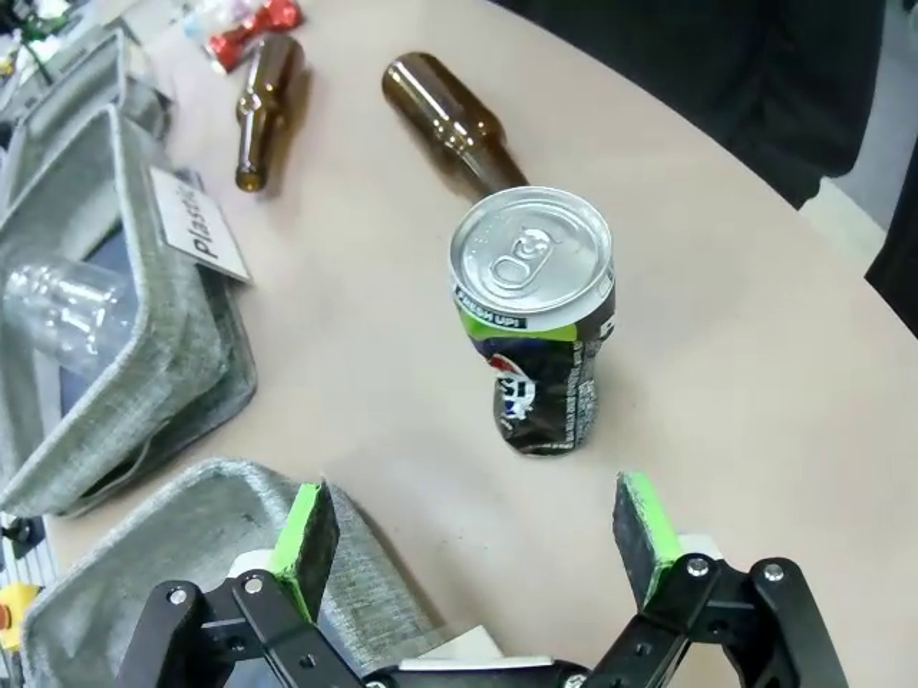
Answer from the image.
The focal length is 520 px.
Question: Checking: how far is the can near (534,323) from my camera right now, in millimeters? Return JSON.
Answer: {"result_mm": 159}

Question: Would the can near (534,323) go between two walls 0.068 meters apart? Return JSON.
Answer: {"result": true}

